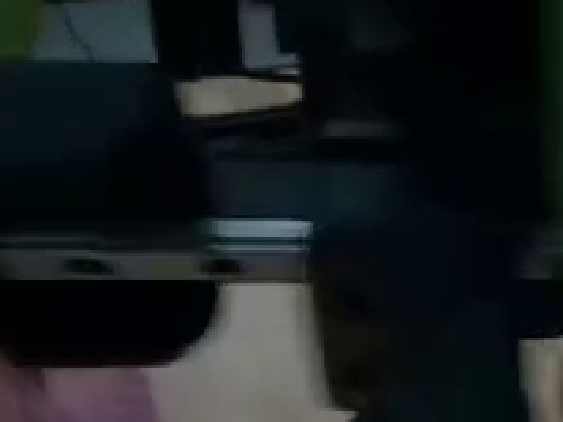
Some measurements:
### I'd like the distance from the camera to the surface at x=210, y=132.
approximately 25.1 inches

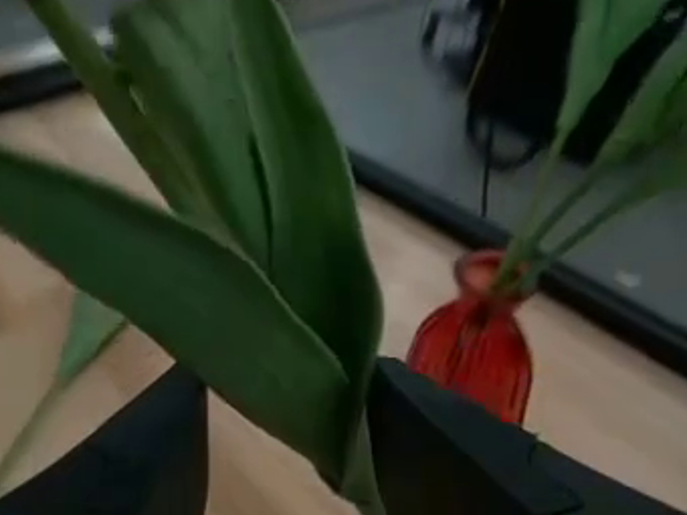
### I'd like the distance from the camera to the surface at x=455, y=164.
approximately 90.6 inches

